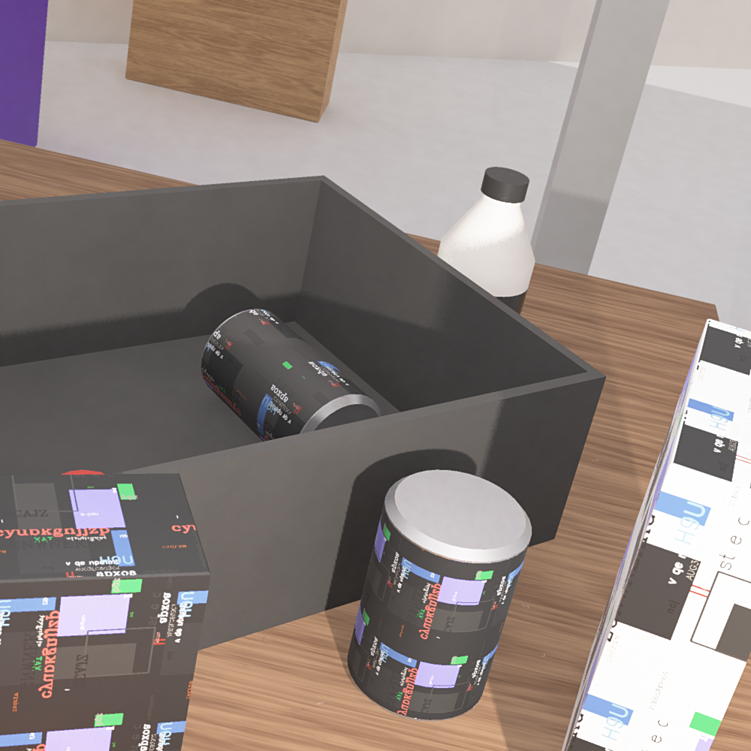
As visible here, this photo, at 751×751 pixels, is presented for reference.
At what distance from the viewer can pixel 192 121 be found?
3.768 metres

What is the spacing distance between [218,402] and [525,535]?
1.045 ft

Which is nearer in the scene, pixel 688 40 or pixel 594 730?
pixel 594 730

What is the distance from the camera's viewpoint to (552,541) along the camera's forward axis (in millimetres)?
852

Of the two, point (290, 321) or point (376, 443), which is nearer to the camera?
point (376, 443)

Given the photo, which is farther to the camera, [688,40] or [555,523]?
[688,40]

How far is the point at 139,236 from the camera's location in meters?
0.912

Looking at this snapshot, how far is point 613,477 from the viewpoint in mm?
935

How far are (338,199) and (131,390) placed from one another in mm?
204

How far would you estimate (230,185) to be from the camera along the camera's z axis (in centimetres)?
94.0

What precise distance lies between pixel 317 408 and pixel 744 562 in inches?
13.19

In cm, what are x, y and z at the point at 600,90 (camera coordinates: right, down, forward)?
(35.9, -45.4, 215.5)

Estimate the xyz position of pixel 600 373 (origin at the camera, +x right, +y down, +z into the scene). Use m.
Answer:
(0.133, -0.001, 0.799)

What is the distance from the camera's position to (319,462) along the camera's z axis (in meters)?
0.683

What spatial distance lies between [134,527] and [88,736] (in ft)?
0.277

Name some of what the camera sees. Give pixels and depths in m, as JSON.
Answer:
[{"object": "can", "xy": [437, 594], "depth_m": 0.644}]

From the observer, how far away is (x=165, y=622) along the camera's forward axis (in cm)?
50.4

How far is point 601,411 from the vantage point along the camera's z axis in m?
1.015
